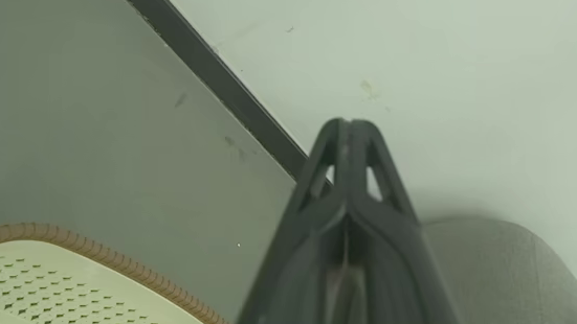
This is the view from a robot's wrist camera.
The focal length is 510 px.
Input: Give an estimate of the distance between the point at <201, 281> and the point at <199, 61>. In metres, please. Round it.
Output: ~0.30 metres
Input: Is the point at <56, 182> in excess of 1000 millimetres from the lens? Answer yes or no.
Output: no
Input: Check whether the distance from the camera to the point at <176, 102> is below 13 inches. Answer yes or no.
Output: no
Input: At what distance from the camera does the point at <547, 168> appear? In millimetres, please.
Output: Maybe 696 millimetres.
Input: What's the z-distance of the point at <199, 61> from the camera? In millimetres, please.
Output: About 733 millimetres from the camera.
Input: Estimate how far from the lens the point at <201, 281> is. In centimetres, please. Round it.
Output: Looks like 67 centimetres.
